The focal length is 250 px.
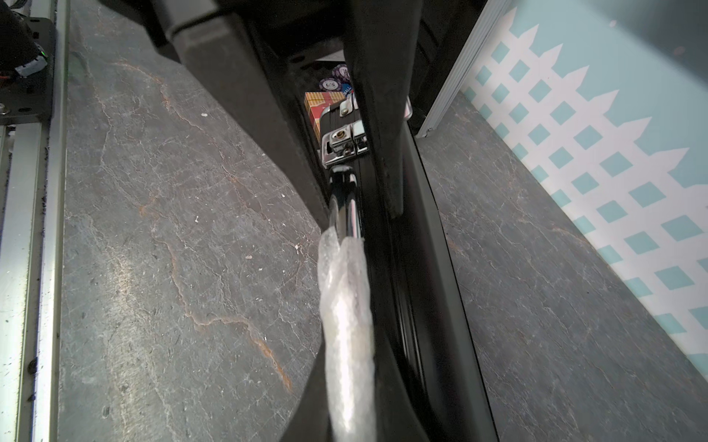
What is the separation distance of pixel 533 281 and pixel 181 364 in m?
0.453

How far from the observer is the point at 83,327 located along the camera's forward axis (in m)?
0.219

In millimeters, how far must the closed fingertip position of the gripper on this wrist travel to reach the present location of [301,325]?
185

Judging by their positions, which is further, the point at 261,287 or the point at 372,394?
the point at 261,287

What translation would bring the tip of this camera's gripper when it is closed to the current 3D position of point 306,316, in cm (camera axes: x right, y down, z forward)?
(-4.6, 5.2, 17.3)

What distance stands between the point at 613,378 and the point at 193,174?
601 millimetres

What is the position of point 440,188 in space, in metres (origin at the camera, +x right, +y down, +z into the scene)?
(0.154, -0.040, 0.415)

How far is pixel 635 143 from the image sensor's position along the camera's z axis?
0.404m

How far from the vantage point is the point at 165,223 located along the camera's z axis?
0.278 meters

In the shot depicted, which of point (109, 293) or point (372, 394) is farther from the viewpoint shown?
point (109, 293)

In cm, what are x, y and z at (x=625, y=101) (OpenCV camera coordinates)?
(45.2, -17.1, 40.2)

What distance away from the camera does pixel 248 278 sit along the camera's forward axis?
27.2cm

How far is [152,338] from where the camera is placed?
0.227 metres

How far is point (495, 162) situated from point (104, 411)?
616mm

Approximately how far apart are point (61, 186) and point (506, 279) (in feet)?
1.851

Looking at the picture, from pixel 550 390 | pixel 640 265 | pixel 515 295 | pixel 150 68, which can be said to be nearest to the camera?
pixel 550 390

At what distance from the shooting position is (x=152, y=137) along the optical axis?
327 mm

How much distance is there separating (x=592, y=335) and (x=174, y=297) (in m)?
0.537

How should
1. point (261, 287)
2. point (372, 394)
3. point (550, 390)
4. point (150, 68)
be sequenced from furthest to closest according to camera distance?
point (150, 68), point (550, 390), point (261, 287), point (372, 394)

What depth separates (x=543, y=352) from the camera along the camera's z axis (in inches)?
12.52

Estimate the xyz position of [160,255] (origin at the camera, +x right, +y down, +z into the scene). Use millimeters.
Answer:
(-199, 41, 261)

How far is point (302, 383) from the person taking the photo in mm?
238

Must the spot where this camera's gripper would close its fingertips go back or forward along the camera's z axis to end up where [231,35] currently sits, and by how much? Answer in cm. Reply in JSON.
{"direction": "back", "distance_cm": 4.2}

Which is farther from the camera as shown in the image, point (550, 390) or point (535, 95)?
point (535, 95)

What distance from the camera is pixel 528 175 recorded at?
1.637 feet

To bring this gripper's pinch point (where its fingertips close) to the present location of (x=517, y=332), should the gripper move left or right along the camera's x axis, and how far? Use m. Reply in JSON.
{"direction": "right", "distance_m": 0.219}

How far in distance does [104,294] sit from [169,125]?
0.216m
